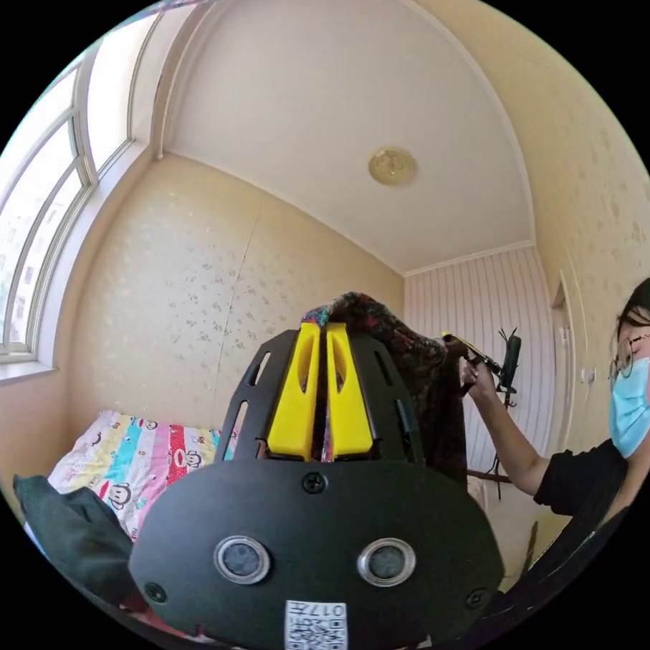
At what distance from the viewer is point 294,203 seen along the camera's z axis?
90.06 inches

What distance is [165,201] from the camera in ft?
4.36

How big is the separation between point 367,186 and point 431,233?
1.21m

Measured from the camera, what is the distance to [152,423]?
3.808 feet

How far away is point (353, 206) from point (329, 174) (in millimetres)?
545

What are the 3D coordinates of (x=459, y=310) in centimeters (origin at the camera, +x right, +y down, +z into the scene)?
(206.8, -22.4, 273.1)

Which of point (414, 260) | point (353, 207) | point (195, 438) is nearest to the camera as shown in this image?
point (195, 438)

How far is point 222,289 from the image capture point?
5.554 feet

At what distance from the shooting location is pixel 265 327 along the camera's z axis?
1948 mm

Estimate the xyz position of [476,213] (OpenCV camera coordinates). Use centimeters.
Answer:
(199.1, -146.1, 197.1)

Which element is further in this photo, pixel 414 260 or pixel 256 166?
pixel 414 260

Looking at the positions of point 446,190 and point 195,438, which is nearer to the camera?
point 195,438

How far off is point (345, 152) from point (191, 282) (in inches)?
76.13

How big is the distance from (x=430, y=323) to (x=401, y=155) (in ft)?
7.99

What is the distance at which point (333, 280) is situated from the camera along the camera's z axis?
254.4cm

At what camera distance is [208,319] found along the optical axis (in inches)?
62.98

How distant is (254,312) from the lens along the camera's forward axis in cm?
188.6

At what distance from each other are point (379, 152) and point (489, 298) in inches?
96.97

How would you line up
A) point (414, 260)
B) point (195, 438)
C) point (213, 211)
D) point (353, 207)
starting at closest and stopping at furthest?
1. point (195, 438)
2. point (213, 211)
3. point (353, 207)
4. point (414, 260)

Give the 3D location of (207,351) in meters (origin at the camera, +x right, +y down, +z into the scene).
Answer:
(-1.020, 0.229, 1.578)

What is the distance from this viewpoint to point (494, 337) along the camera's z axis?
2.23 metres

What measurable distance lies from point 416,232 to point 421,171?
97.7 centimetres

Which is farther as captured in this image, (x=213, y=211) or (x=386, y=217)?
(x=386, y=217)
